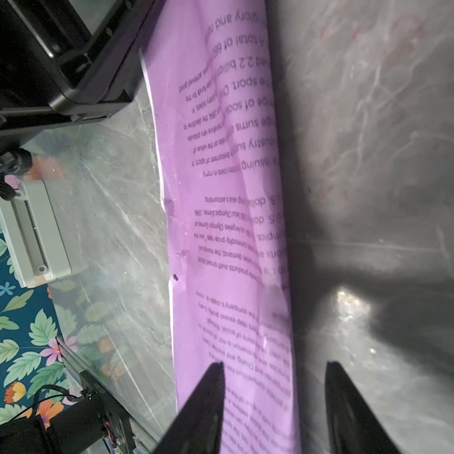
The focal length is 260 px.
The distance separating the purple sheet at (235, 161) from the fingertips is 8 cm.
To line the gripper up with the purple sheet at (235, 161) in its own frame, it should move 1 cm to the left and 6 cm up.
